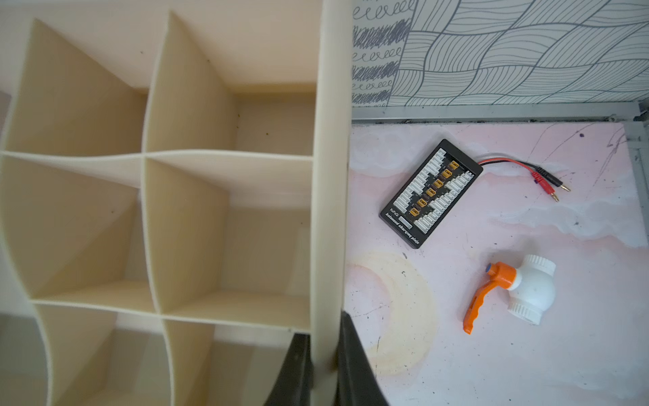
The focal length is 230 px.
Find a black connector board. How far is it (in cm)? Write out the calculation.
Pixel: (433, 189)
Edge pixels: (397, 232), (463, 152)
Size in the image = √((463 - 397)² + (232 - 152)²) = 104 px
Actual size ≈ 14.4 cm
Depth = focal length × actual size / size in the image = 230 × 14.4 / 104 = 31.8 cm
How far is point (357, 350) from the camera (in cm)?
7.2
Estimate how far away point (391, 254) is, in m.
0.328
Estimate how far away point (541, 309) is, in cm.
26.5
